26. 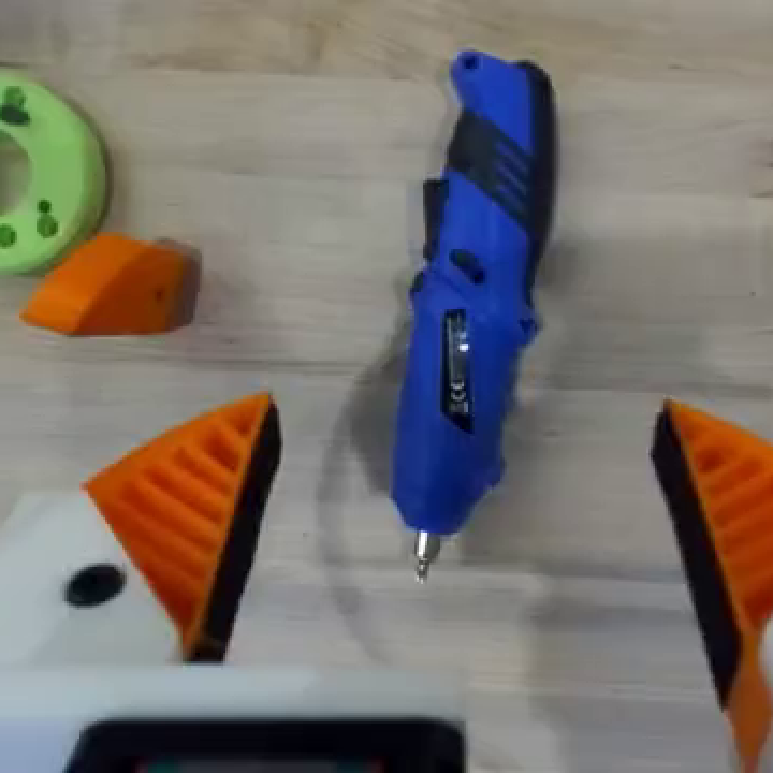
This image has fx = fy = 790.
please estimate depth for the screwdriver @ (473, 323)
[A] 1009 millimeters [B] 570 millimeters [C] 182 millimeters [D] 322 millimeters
D
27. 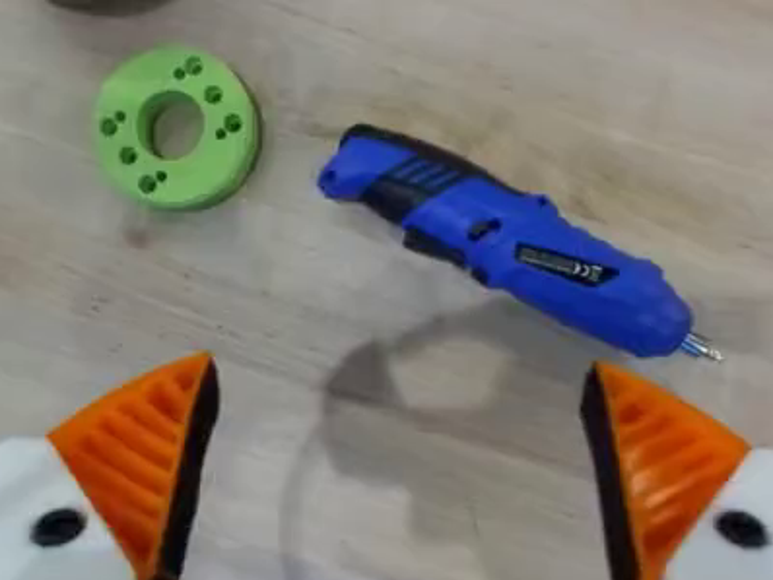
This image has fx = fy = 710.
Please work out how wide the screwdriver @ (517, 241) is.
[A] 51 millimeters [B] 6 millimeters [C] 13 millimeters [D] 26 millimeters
A
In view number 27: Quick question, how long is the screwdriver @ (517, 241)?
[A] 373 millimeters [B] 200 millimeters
B
